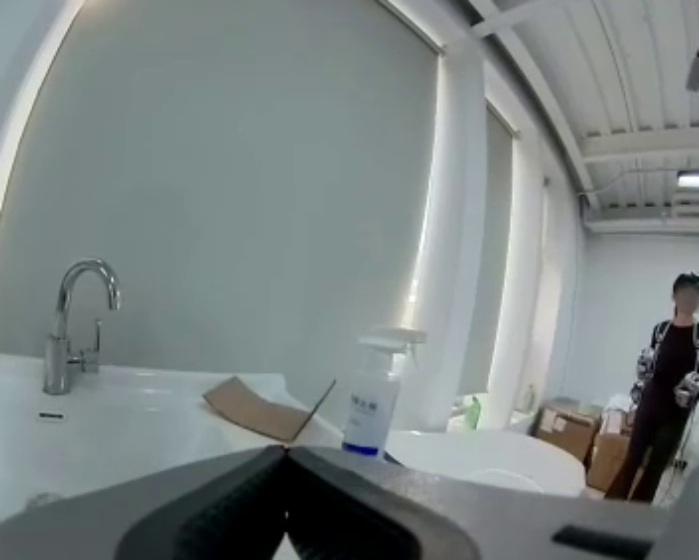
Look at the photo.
[INFO] depth of point (227,167) (meters): 0.795
[INFO] depth of point (82,356) (meters): 0.394
[INFO] depth of point (235,344) (meters): 0.829
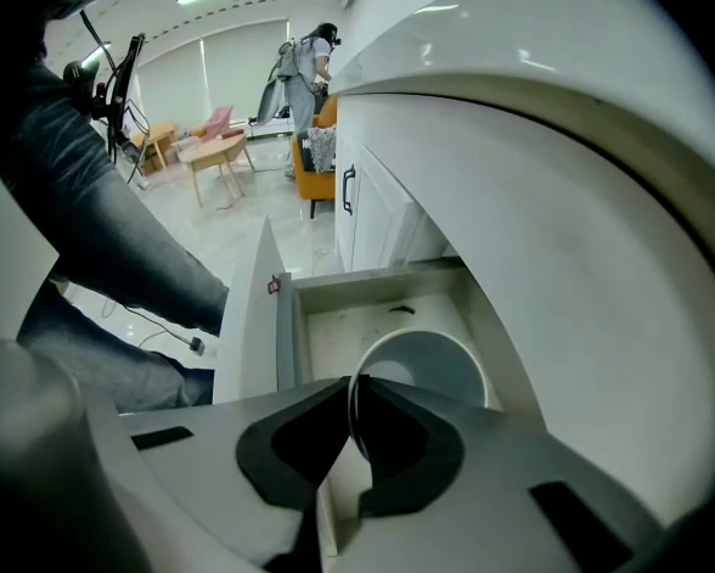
[INFO] depth of point (260,211) (meters): 1.212
[INFO] depth of the open drawer at pixel (341,319) (meters): 0.220
[INFO] depth of point (438,368) (meters): 0.118
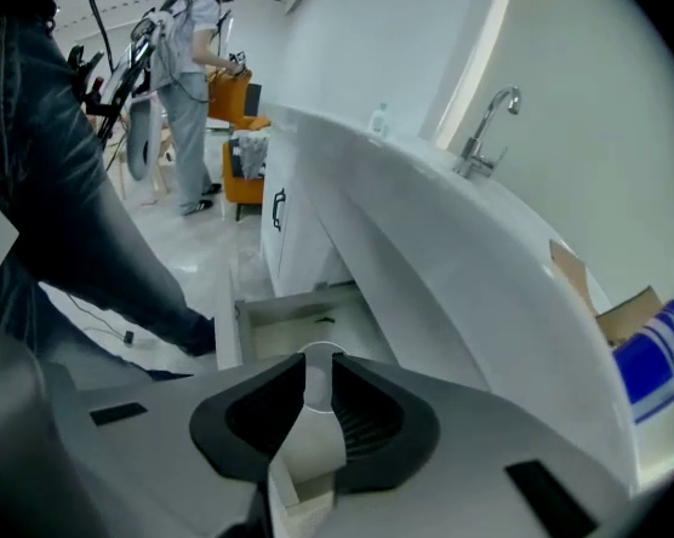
[INFO] depth of the drawer at pixel (291,310) (meters): 0.261
[INFO] depth of point (335,164) (meters): 0.160
[INFO] depth of point (250,102) (meters): 2.134
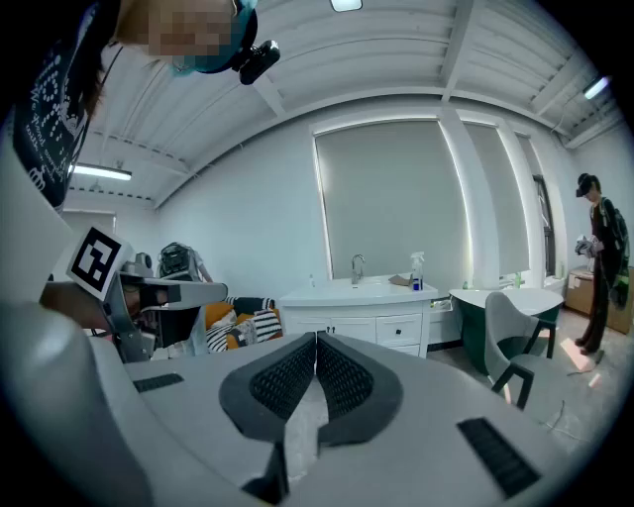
[INFO] depth of the cabinet at pixel (361,311) (meters): 0.865
[INFO] depth of point (249,305) (meters): 1.566
[INFO] depth of point (418,152) (meters): 1.234
